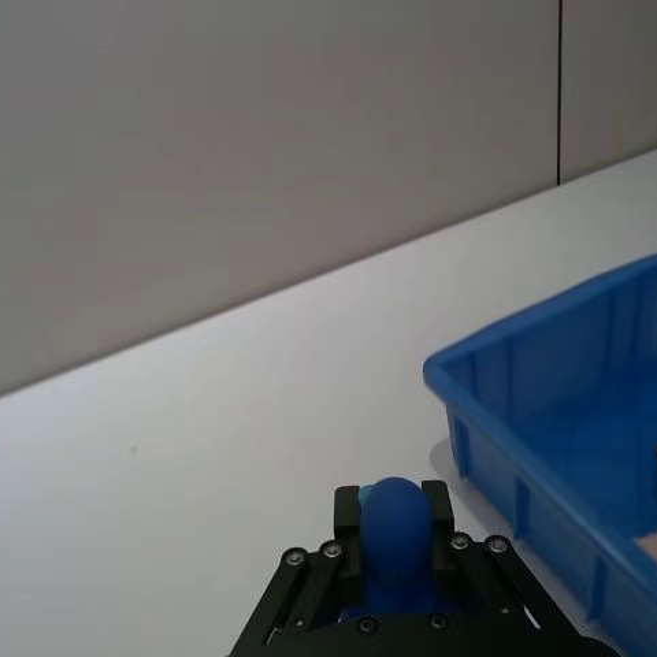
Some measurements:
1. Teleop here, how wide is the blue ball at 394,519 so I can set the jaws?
2.0 centimeters
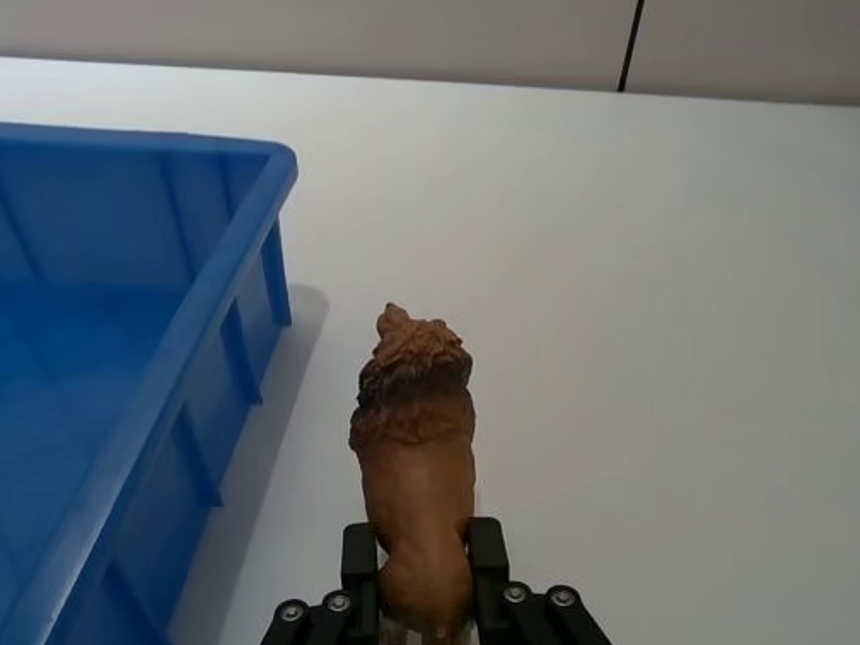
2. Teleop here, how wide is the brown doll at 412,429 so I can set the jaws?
2.8 centimeters
